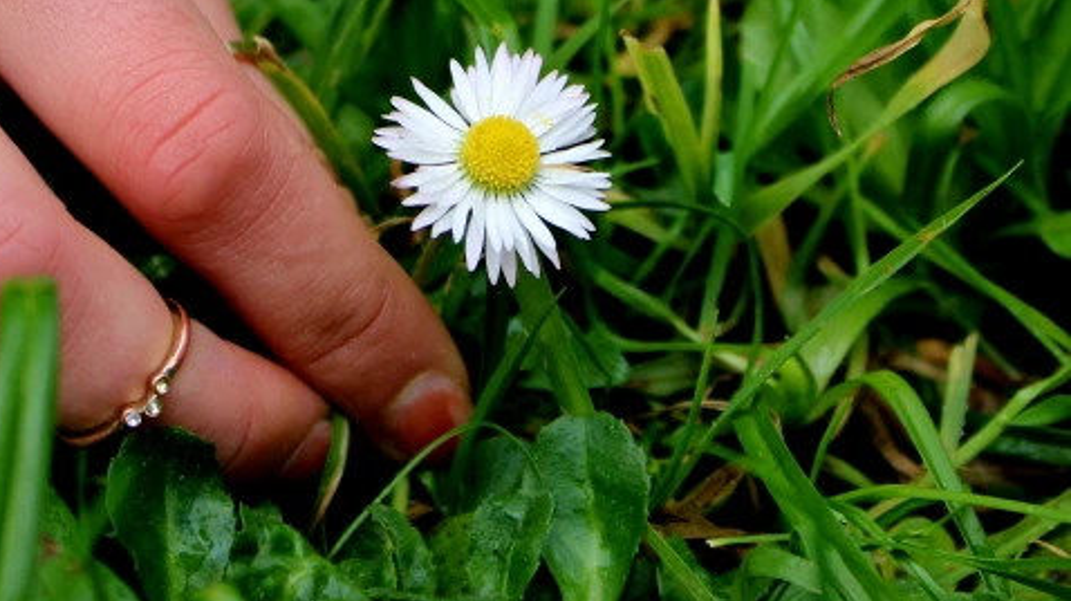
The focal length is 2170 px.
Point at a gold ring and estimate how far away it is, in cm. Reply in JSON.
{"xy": [151, 391], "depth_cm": 23.8}
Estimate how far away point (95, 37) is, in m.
0.242
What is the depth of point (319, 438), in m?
0.250
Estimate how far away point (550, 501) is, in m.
0.233
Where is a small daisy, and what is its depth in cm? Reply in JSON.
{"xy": [500, 160], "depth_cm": 23.8}
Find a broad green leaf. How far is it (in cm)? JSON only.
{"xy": [590, 530], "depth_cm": 23.8}
